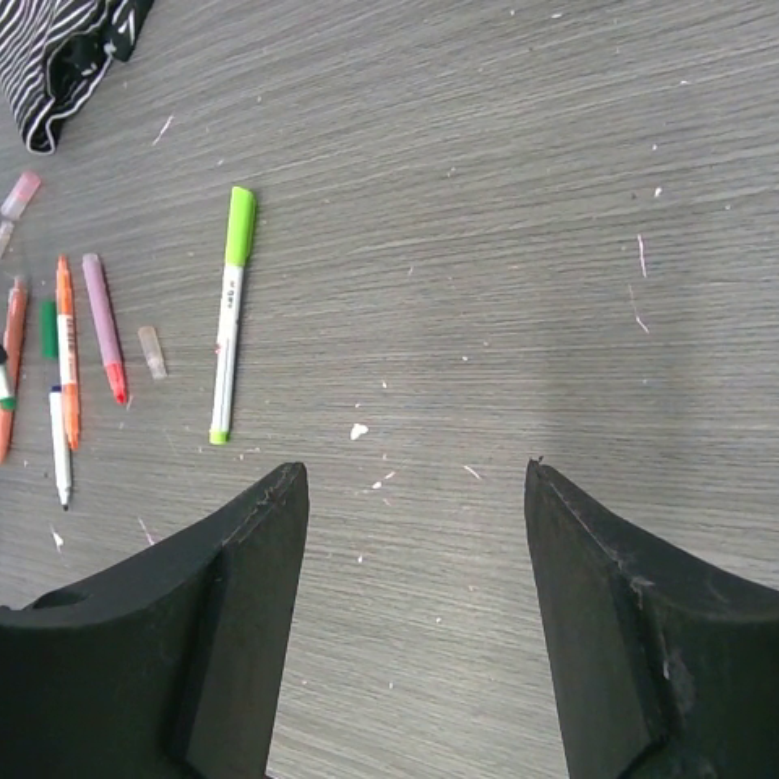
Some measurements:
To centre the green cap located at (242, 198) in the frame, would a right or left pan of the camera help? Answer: left
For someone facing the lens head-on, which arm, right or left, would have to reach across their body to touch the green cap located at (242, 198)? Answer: left
